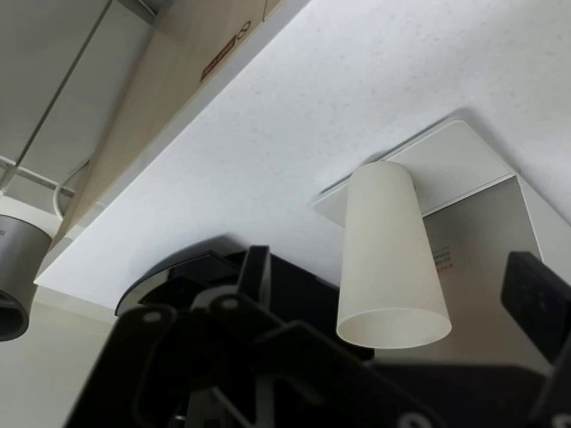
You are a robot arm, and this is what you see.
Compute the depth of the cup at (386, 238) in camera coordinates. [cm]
I'd say 34.0 centimetres.
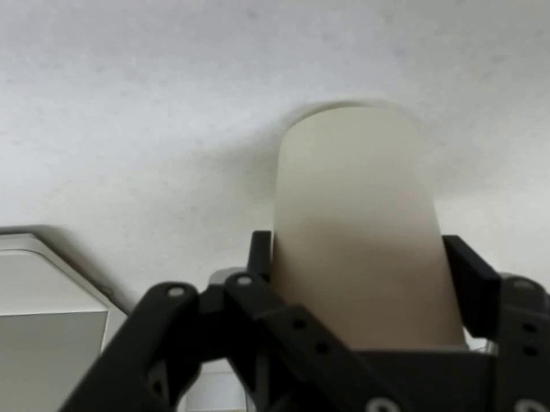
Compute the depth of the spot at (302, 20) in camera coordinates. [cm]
I'd say 13.8 centimetres.
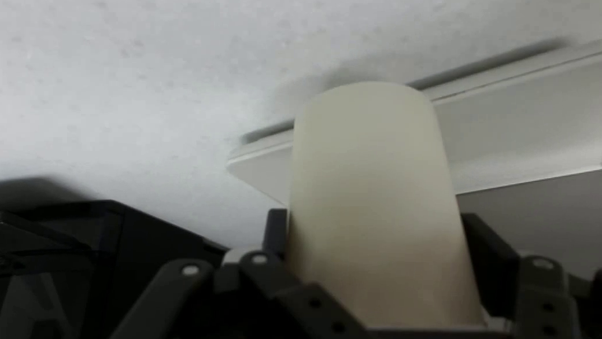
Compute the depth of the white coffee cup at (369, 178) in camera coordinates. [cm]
I'd say 14.6 centimetres.
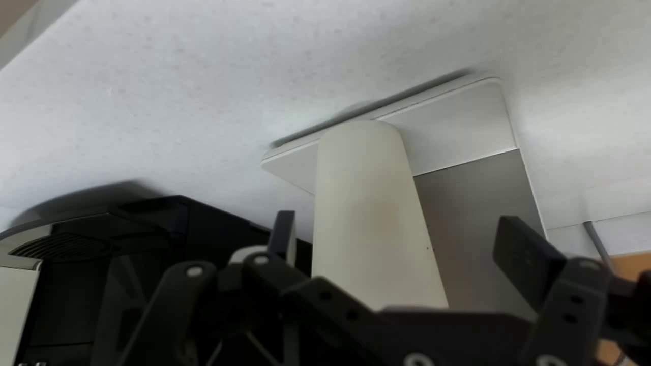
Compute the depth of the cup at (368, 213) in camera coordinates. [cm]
I'd say 21.2 centimetres.
